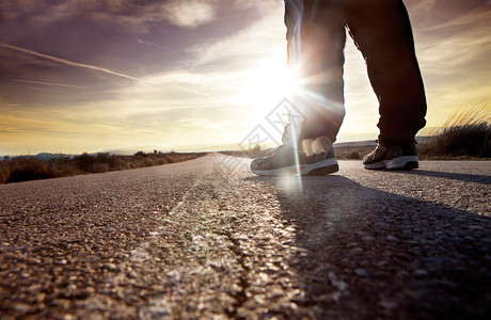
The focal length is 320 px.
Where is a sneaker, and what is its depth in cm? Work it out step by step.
Pixel: (289, 163)
Edges: (251, 163), (336, 162)
Size in the image = √((336 - 251)² + (163 - 162)²) = 85 px
Actual size ≈ 27.3 cm
Distance from the camera = focal length × actual size / size in the image = 320 × 27.3 / 85 = 102.8 cm
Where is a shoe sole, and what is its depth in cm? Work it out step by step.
Pixel: (303, 170)
Edges: (254, 173), (338, 166)
Size in the image = √((338 - 254)² + (173 - 166)²) = 84 px
Actual size ≈ 26.7 cm
Distance from the camera = focal length × actual size / size in the image = 320 × 26.7 / 84 = 101.7 cm
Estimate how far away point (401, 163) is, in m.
1.076
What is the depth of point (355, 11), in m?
0.934
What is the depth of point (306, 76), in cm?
100.8
